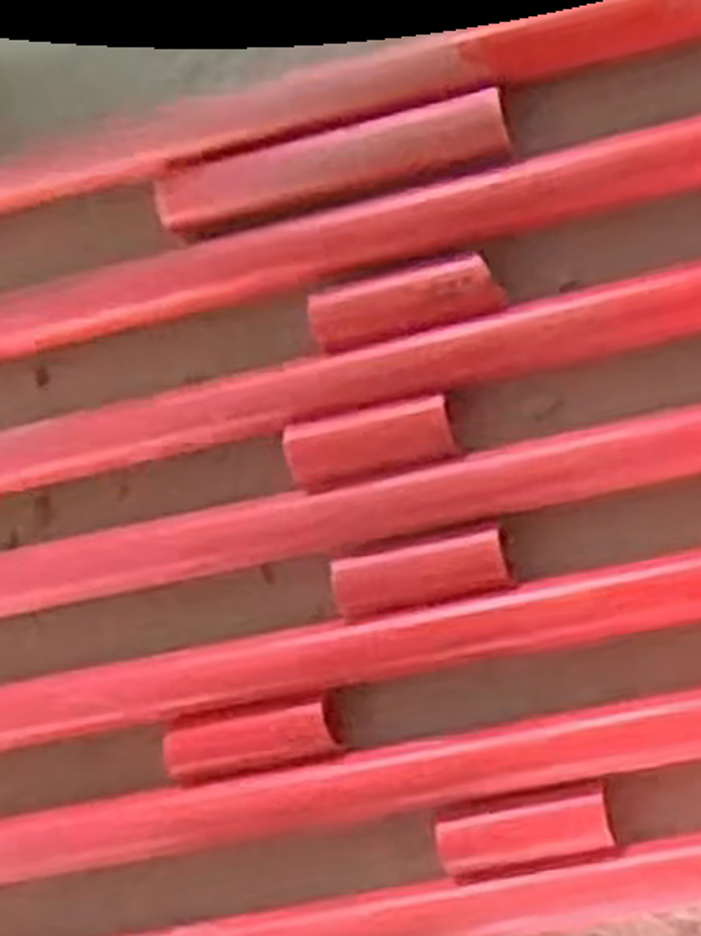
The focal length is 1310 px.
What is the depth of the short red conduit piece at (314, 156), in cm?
41.1
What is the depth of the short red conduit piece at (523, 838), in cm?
40.1
